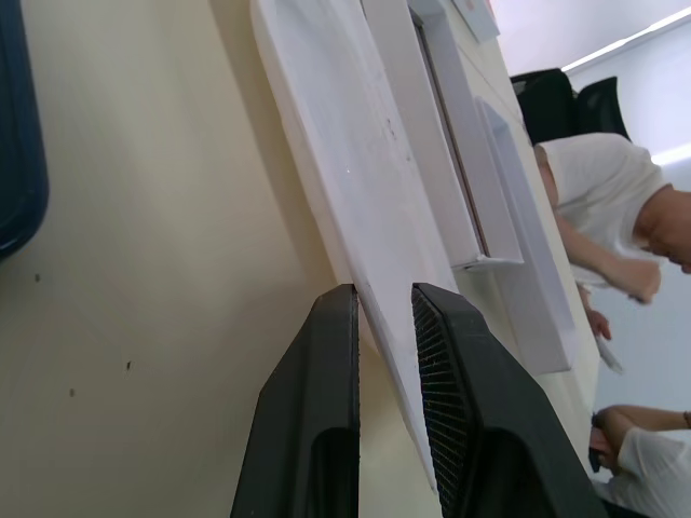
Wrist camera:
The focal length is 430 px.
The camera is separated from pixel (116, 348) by 76 millimetres.
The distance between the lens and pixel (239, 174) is 110 millimetres.
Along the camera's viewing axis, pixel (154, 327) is 82 millimetres out.
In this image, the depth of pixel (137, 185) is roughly 88 millimetres.
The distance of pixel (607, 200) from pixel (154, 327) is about 1079 millimetres.
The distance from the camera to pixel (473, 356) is 68 millimetres.
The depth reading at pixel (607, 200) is 951 millimetres.
